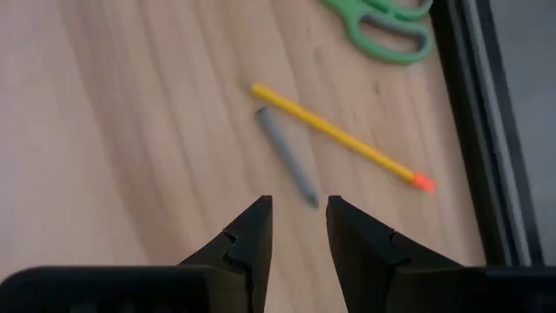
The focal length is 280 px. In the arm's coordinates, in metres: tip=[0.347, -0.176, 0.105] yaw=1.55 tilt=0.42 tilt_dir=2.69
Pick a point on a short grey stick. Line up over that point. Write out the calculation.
Short grey stick: at (287, 156)
Spot straight below the gripper: (263, 185)
Offset right in the picture ≈ 0.018 m
Offset up in the picture ≈ 0.022 m
Picture right, in the arm's axes = (cos(yaw), sin(yaw)) = (cos(1.55), sin(1.55)) = (0.021, 1.000)
Picture up, in the arm's axes = (-sin(yaw), cos(yaw)) = (-1.000, 0.021)
Move = offset right × picture right + offset up × picture up = 0.018 × (0.021, 1.000) + 0.022 × (-1.000, 0.021) = (-0.022, 0.018) m
Target = tip + move = (0.347, -0.176) + (-0.022, 0.018) = (0.325, -0.158) m
Distance to move = √((-0.022)² + 0.018²) = 0.028 m
Lined up to begin with (within 0.02 m)? 0.028 ≥ 0.02, so no
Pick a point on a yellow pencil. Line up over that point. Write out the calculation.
Yellow pencil: at (339, 138)
Spot straight below the gripper: (263, 185)
Offset right in the picture ≈ 0.059 m
Offset up in the picture ≈ 0.036 m
Picture right, in the arm's axes = (cos(yaw), sin(yaw)) = (cos(1.55), sin(1.55)) = (0.021, 1.000)
Picture up, in the arm's axes = (-sin(yaw), cos(yaw)) = (-1.000, 0.021)
Move = offset right × picture right + offset up × picture up = 0.059 × (0.021, 1.000) + 0.036 × (-1.000, 0.021) = (-0.035, 0.060) m
Target = tip + move = (0.347, -0.176) + (-0.035, 0.060) = (0.312, -0.116) m
Distance to move = √((-0.035)² + 0.060²) = 0.069 m
Lined up to begin with (within 0.02 m)? 0.069 ≥ 0.02, so no
